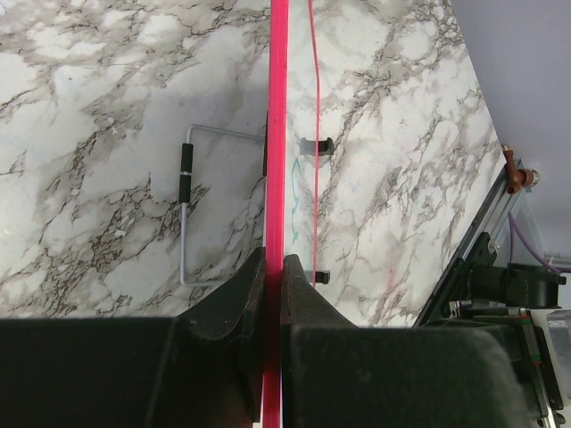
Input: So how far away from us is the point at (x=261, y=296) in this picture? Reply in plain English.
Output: The estimated depth of the point at (x=261, y=296) from the camera is 3.7 in.
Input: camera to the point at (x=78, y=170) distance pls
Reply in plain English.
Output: Along the camera's viewing axis, the point at (x=78, y=170) is 10.9 in out.
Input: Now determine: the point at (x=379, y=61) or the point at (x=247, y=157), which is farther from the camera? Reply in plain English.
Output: Depth comparison of the point at (x=379, y=61) and the point at (x=247, y=157): the farther is the point at (x=379, y=61).
